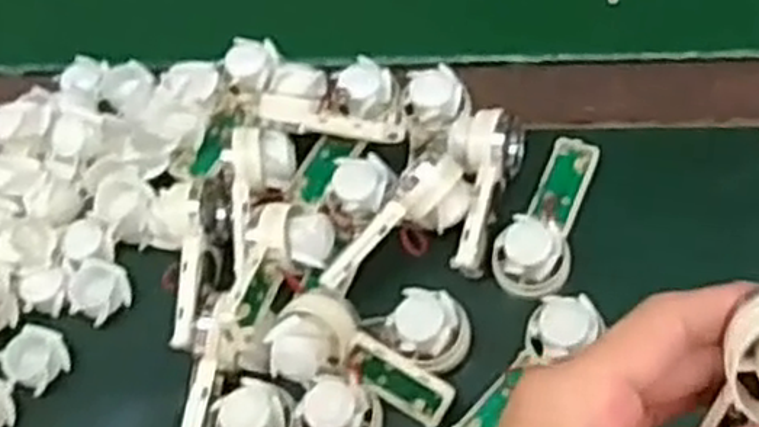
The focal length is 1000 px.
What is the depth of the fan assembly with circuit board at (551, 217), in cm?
53.5
